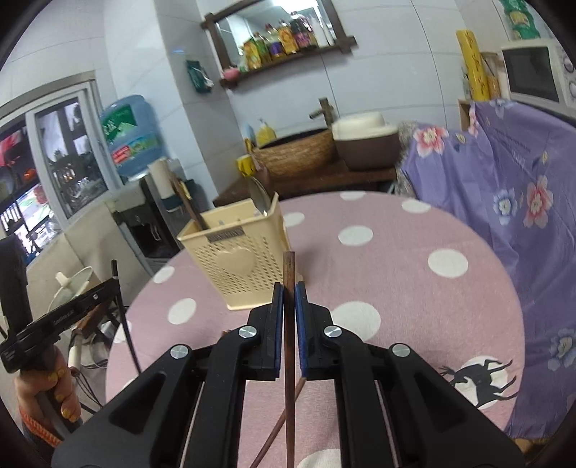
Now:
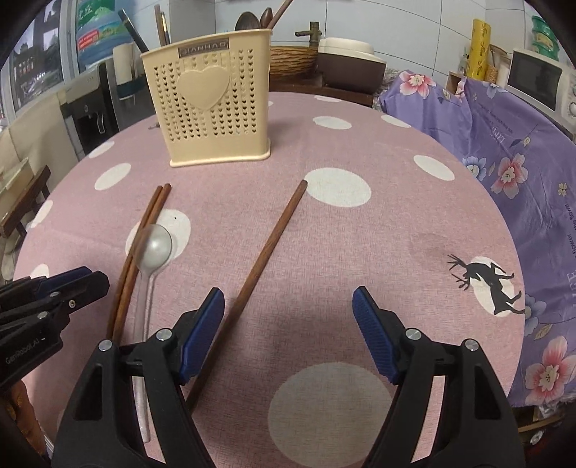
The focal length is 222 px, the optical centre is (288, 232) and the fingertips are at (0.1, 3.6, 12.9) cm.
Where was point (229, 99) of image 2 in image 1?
[259, 268]
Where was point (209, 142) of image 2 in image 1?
[253, 295]
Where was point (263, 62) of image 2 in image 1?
[275, 240]
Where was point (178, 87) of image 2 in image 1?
[217, 262]
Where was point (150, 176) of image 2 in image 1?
[214, 318]
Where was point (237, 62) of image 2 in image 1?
[255, 244]
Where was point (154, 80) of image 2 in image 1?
[196, 256]
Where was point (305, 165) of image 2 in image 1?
[330, 304]
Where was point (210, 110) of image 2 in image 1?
[247, 276]
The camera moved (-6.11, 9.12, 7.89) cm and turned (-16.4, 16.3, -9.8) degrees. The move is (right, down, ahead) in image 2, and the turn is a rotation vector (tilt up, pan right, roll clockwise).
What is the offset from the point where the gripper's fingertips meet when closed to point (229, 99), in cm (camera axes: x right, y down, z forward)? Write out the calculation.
In image 1: (259, 268)
Lens distortion: too large to triangulate
Depth ≈ 19.6 cm
Right of the camera ≈ -6.2 cm
Down from the camera ≈ -13.9 cm
Offset = (right, down, depth) − fingertips = (-6.2, -13.9, 19.6) − (0.1, 3.6, 12.9) = (-6.3, -17.5, 6.7) cm
Between the fingers? no
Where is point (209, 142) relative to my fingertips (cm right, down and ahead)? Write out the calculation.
In image 1: (253, 295)
Lens distortion: too large to triangulate
Depth ≈ 23.4 cm
Right of the camera ≈ -9.3 cm
Down from the camera ≈ -10.5 cm
Offset = (right, down, depth) − fingertips = (-9.3, -10.5, 23.4) − (0.1, 3.6, 12.9) = (-9.4, -14.1, 10.5) cm
Between the fingers? no
